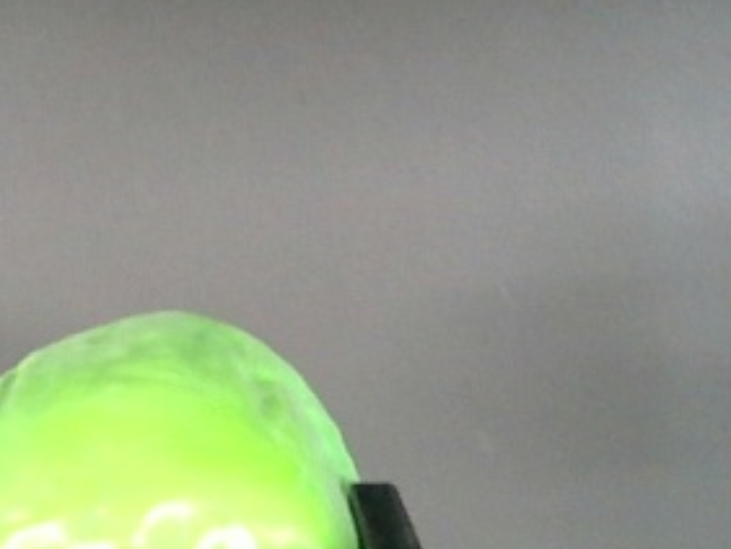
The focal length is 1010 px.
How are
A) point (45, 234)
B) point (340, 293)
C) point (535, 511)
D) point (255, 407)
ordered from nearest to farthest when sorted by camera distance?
point (255, 407) < point (45, 234) < point (340, 293) < point (535, 511)

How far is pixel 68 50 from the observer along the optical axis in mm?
381

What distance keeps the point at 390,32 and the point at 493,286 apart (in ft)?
0.371

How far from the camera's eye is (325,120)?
40.6cm

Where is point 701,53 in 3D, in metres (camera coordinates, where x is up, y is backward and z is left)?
(0.091, -0.432, -0.135)

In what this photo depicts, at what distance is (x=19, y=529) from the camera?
0.387 ft

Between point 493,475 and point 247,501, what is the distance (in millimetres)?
332

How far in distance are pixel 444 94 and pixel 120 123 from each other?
0.132 meters

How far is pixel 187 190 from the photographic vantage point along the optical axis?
40.0 centimetres

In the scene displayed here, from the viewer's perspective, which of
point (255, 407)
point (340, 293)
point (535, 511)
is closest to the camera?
point (255, 407)

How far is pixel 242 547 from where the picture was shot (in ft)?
0.399

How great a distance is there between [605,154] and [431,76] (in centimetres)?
7.9

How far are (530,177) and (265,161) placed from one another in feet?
0.357

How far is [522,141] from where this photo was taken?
1.389 feet

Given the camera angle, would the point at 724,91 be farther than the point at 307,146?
Yes

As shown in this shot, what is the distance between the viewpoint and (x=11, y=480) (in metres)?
0.122

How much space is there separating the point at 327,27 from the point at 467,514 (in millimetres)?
212

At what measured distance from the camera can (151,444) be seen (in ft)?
0.411

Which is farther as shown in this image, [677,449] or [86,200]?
[677,449]

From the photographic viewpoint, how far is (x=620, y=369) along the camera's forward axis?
44.8 centimetres

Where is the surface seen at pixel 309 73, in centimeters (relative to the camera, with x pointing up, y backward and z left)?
(8.1, -40.2, 2.3)

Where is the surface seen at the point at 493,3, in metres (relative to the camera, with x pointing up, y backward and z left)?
(0.110, -0.412, -0.051)

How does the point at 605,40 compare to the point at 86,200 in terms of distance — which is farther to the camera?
the point at 605,40
